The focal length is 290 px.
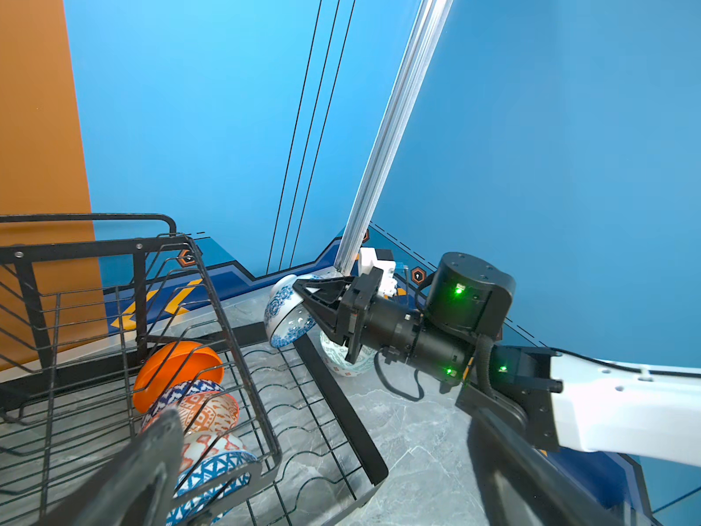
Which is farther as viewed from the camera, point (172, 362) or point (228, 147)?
point (228, 147)

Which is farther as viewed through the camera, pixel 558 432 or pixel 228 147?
pixel 228 147

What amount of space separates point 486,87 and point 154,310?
0.754 m

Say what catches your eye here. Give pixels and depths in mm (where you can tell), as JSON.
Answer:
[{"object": "pale green bowl", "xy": [340, 364]}, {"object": "blue-white floral bowl", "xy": [284, 309], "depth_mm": 363}, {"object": "blue triangle bowl", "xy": [214, 474]}, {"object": "orange-white bowl", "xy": [209, 410], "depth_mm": 336}, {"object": "plain orange bowl", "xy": [177, 368], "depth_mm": 377}]

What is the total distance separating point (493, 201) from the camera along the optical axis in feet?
2.053

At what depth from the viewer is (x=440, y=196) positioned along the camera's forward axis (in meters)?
0.696

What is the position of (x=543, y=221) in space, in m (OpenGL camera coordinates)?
(0.355, 0.074, -0.578)

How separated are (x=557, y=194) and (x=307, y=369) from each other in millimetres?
541

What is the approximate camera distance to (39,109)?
0.957 feet

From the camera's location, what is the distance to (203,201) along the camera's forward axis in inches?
19.28

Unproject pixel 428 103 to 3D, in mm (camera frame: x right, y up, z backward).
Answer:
(171, 335, -670)

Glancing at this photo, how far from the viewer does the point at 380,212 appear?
2.663 feet

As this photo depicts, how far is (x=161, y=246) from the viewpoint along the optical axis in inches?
12.62

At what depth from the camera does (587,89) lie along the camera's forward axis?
0.504m

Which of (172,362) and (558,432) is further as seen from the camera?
(172,362)

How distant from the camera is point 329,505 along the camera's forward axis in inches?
15.76

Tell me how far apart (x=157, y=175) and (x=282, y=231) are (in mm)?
292

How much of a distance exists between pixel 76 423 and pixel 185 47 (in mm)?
474
